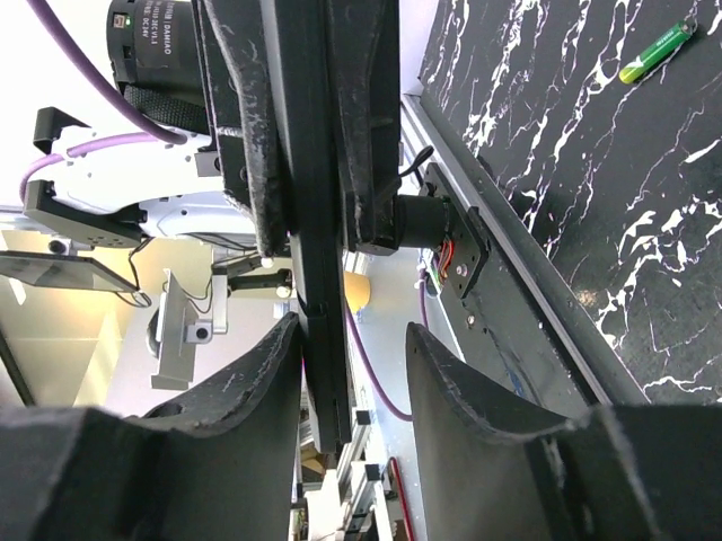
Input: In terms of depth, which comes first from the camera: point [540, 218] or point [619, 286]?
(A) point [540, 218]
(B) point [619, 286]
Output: (B) point [619, 286]
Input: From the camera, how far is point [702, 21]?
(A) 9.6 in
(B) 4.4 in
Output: (A) 9.6 in
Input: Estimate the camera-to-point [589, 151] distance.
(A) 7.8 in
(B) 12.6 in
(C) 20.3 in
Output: (B) 12.6 in
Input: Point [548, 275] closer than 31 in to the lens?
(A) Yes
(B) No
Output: (A) Yes
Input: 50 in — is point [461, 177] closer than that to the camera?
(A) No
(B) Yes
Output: (B) Yes
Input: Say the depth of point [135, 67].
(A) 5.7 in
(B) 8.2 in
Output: (B) 8.2 in
